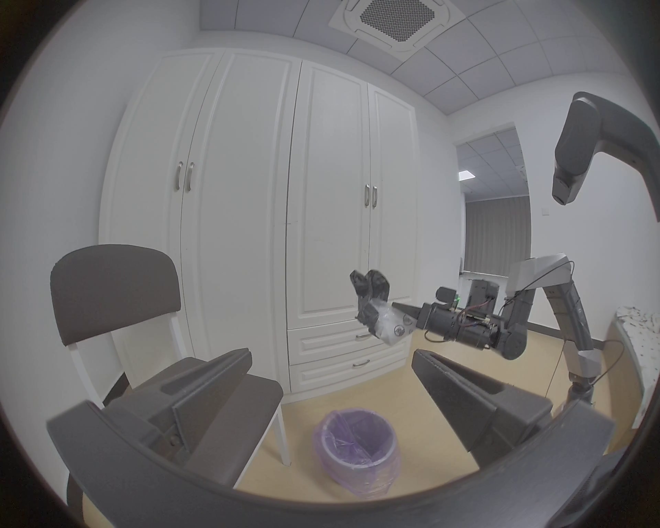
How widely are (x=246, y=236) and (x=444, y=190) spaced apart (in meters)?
2.341

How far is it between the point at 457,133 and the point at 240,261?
3.162 metres

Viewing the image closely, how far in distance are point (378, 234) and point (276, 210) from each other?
1.626 ft

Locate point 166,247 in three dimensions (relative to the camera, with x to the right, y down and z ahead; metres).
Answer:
(-0.585, -0.064, 0.501)

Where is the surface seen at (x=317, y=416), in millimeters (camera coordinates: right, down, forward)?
(-61, 729, 700)

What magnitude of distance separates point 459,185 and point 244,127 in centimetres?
269.1

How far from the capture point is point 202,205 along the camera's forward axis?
0.541 m

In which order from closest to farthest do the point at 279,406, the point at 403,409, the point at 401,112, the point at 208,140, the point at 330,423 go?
the point at 279,406
the point at 330,423
the point at 208,140
the point at 403,409
the point at 401,112

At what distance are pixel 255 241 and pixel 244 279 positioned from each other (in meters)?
0.150

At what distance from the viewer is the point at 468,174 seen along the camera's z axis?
3.623m

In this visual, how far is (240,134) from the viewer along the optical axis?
1.822 ft

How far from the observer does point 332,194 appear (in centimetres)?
74.2

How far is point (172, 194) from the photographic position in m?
0.486

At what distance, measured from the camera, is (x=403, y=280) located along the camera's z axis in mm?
973

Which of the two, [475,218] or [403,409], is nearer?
[403,409]

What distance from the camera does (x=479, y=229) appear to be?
4.944m

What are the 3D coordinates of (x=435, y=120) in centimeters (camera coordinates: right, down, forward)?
(145.5, -198.4, 179.4)

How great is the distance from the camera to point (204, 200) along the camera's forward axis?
0.541 meters

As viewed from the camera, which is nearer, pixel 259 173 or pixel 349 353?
pixel 259 173

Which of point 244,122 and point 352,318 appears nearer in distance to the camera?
point 244,122

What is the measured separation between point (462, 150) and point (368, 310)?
4.317 metres

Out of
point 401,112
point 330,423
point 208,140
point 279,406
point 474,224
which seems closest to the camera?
point 279,406

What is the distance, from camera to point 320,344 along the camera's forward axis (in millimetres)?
793
